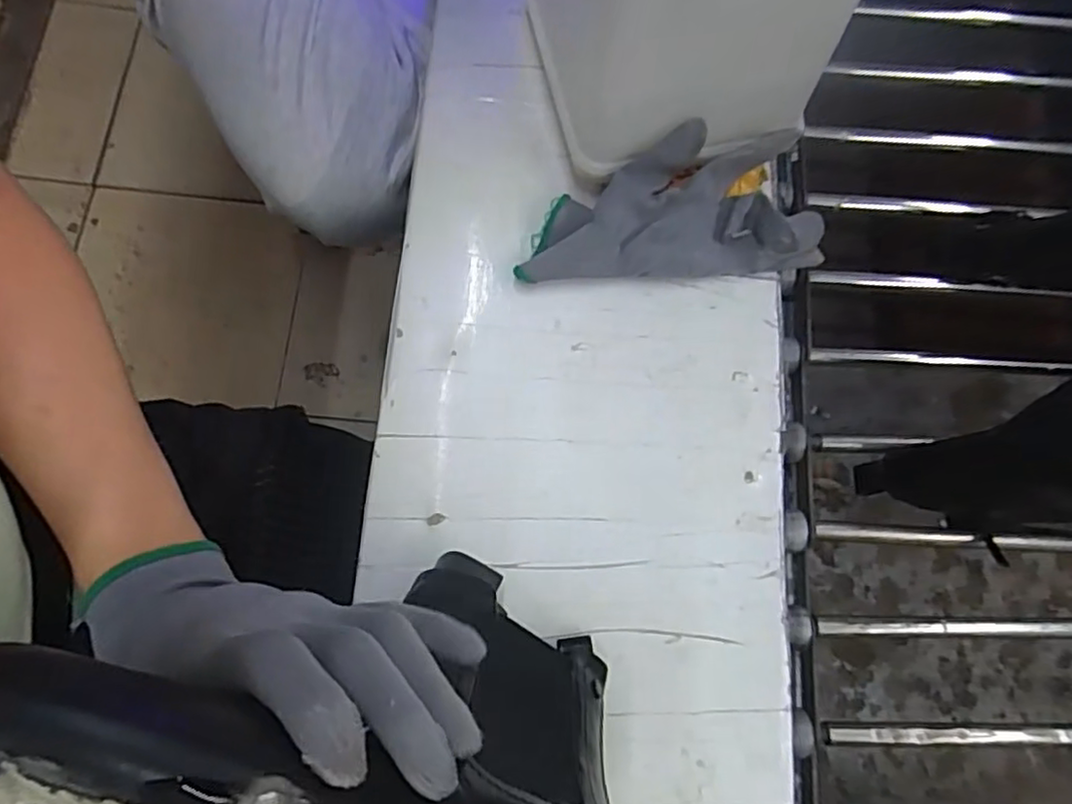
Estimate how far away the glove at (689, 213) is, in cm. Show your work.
Opposite edges: (514, 268), (822, 256)
Physical size ~ 18.0 cm
Size in the image = sqrt((822 - 514)**2 + (268 - 256)**2) = 308 px
Focal length ~ 660 px
Depth = focal length * physical size / size in the image = 660 * 18.0 / 308 = 38.6 cm
